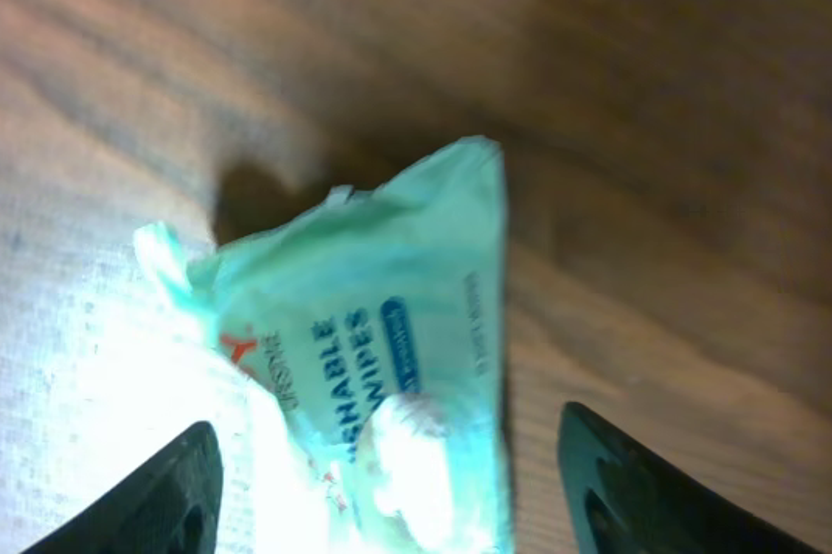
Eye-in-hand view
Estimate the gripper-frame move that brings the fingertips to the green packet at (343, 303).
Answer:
0.7 cm to the left, then 2.2 cm up, then 2.1 cm forward
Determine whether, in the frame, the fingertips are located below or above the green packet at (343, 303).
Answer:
below
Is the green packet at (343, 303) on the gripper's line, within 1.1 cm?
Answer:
no
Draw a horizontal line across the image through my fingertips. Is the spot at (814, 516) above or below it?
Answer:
below
